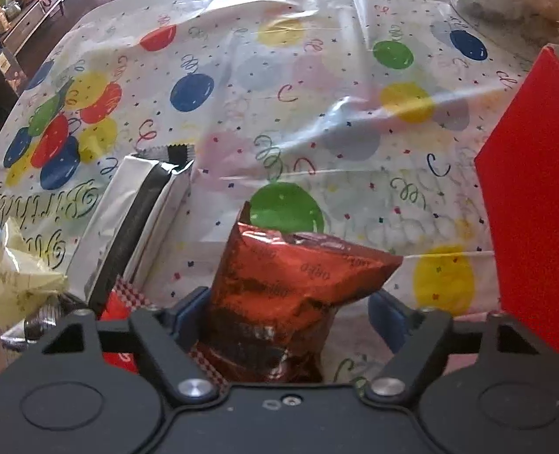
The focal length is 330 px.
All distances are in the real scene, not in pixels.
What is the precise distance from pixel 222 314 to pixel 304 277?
0.110 ft

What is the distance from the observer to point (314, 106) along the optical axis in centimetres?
22.5

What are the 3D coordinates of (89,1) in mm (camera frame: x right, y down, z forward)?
(-1718, -1967, 2021)

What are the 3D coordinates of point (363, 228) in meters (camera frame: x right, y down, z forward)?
(0.048, 0.001, 0.184)

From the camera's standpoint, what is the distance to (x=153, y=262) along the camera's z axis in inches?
7.15

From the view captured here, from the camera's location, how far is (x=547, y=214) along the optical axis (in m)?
0.120

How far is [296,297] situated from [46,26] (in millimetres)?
3013

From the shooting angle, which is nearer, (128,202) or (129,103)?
(128,202)

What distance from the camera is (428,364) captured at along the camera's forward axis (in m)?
0.064

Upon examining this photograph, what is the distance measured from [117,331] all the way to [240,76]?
223 millimetres

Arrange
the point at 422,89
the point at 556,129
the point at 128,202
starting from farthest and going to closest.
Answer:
the point at 422,89 > the point at 128,202 > the point at 556,129

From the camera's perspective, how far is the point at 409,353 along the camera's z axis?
67 mm

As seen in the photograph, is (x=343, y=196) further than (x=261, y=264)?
Yes

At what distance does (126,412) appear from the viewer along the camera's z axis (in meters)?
0.047

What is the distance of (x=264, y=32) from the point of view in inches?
10.64

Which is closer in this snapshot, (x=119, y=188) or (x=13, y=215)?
(x=119, y=188)

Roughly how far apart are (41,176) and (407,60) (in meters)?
0.329

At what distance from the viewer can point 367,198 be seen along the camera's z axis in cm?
19.2

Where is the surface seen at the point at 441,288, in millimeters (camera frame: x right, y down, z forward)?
(90, 35, 166)

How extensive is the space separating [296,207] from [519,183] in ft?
0.434

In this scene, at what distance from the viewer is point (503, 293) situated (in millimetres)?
157

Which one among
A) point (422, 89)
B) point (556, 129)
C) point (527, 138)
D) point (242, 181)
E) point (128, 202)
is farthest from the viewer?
point (422, 89)

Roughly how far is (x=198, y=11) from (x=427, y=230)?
1.058ft
